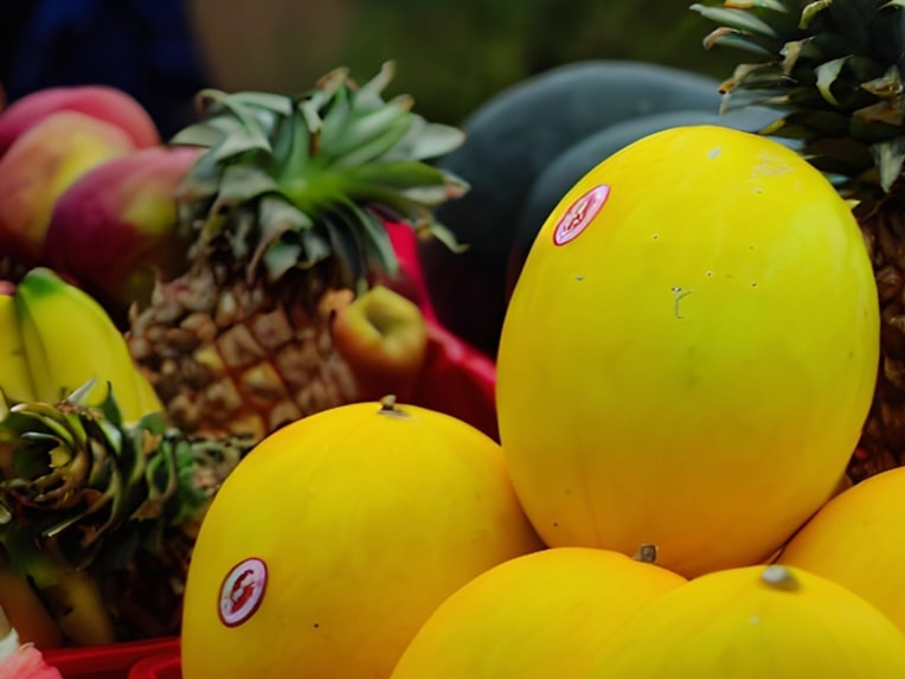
Operator: For my depth test, please say which of the banana at (76, 346) and the canary melon at (688, 350) is the farther object. Answer in JSON.
Robot: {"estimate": "banana"}
Operator: depth check: the dark green fruit at (518, 165) vs the surface at (305, 462), which is farther
Answer in JSON.
Robot: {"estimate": "dark green fruit at (518, 165)"}
Operator: dist the pineapple at (284, 248) to the canary melon at (688, 350)? I need it in millimetres. No need to be exact. Answer in JSON.
Robot: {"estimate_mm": 408}
Operator: From the camera, how far is the surface at (414, 379)? I need it in millimetres. No need to be exact. Answer in JSON.
Robot: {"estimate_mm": 1226}
Operator: Range to the pineapple crown leaves at (315, 175)? I need it in millimetres. No need to be exact. Answer in JSON.
Robot: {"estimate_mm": 1165}
Operator: In the actual world, the banana at (76, 346) is how far from the pineapple crown leaves at (315, 175)? I need it in millimetres. No need to be exact. Answer in JSON.
Robot: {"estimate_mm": 193}
